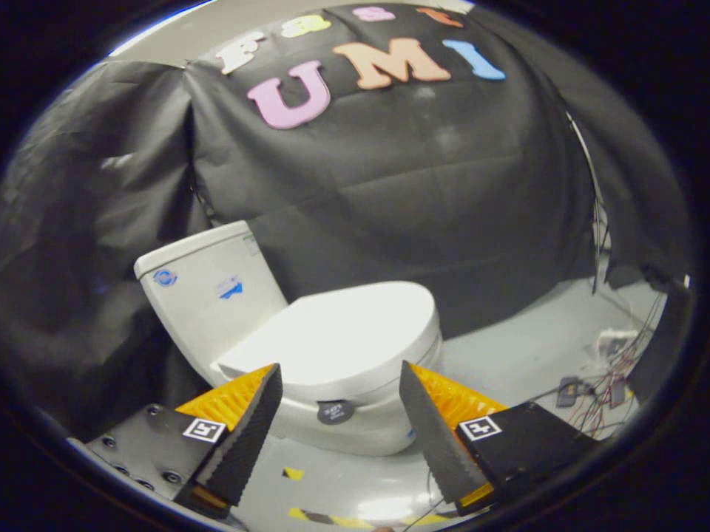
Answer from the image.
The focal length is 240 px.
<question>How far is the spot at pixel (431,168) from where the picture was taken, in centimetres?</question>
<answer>Depth: 59.0 cm.</answer>
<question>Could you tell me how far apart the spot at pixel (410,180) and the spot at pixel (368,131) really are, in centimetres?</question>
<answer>Approximately 19.4 cm.</answer>
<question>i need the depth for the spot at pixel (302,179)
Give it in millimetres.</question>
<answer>The spot at pixel (302,179) sits about 638 mm away.</answer>
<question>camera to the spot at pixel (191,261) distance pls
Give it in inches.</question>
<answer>17.9 in.</answer>
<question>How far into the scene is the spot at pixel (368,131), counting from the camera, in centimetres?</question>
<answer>Depth: 56.5 cm.</answer>
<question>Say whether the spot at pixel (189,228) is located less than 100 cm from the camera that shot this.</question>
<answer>yes</answer>
